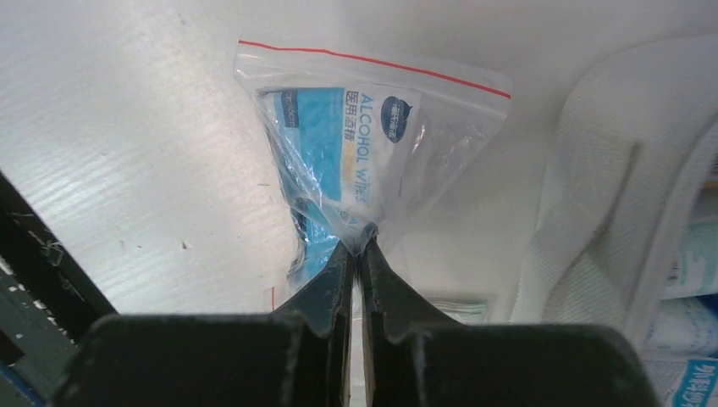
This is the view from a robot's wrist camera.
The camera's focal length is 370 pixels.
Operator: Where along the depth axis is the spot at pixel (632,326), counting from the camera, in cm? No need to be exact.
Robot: Somewhere near 12 centimetres.
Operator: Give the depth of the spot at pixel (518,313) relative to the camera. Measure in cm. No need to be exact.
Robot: Looks like 18 centimetres.
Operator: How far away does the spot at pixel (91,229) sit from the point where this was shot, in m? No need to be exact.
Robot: Approximately 0.21 metres.
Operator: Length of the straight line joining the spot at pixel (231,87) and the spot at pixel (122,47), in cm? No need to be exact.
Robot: About 5 centimetres, straight-line.
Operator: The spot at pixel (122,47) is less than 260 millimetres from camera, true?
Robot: yes
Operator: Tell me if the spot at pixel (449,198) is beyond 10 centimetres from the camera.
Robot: yes
